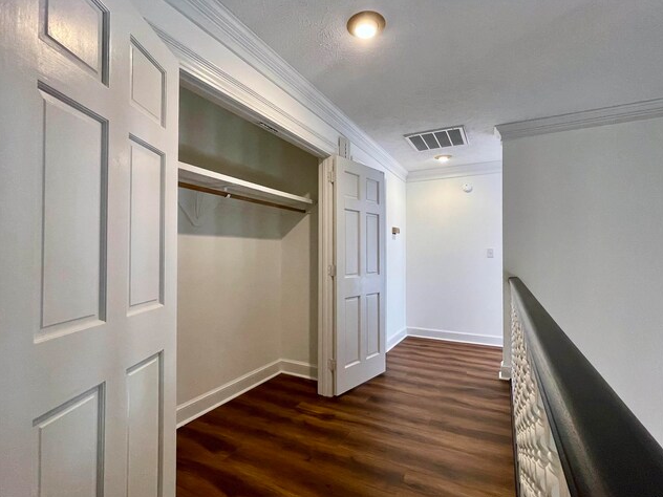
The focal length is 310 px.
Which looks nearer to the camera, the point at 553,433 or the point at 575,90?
the point at 553,433

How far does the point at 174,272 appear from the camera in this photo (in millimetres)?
1262

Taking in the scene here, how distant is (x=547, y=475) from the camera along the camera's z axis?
2.37ft

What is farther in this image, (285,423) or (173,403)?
(285,423)

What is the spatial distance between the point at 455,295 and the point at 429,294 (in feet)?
1.15

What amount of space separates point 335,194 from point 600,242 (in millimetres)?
2288

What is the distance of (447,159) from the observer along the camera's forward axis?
3.94m

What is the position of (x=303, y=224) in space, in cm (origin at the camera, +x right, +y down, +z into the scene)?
(-28, -24, 317)

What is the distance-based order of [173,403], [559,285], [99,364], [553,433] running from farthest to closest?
1. [559,285]
2. [173,403]
3. [99,364]
4. [553,433]

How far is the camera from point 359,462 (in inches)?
71.6

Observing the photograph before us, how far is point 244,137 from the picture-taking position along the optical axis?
2.80 metres

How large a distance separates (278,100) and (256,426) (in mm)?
2241

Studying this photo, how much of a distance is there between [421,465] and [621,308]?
2.16 metres

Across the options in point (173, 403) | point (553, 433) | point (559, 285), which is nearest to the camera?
point (553, 433)

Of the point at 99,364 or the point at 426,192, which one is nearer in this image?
the point at 99,364

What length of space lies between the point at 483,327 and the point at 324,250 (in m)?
2.71

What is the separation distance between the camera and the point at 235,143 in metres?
2.71

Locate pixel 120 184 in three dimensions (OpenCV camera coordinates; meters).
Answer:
(-0.64, -0.19, 0.95)

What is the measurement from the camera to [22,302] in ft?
2.15

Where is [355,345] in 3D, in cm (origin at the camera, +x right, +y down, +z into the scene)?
(22, 88, 284)

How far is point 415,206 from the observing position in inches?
180

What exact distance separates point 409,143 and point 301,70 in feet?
5.51

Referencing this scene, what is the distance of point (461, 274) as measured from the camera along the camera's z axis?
4.23 m
